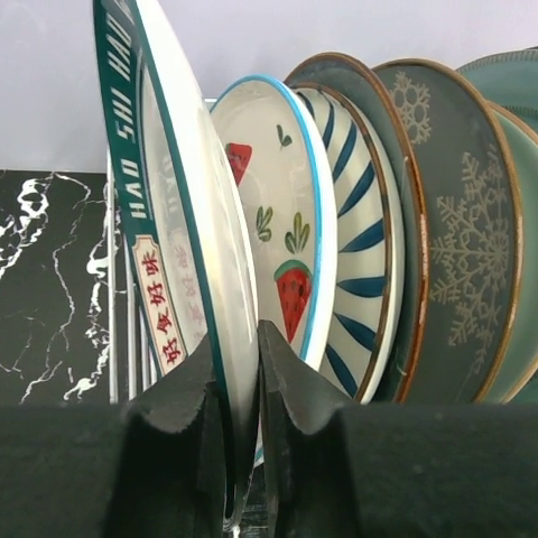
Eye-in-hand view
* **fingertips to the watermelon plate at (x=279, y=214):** 69mm.
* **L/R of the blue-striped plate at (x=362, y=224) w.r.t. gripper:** Right.
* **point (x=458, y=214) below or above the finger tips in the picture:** Above.
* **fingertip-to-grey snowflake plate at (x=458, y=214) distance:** 114mm.
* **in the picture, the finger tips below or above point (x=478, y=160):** Below.
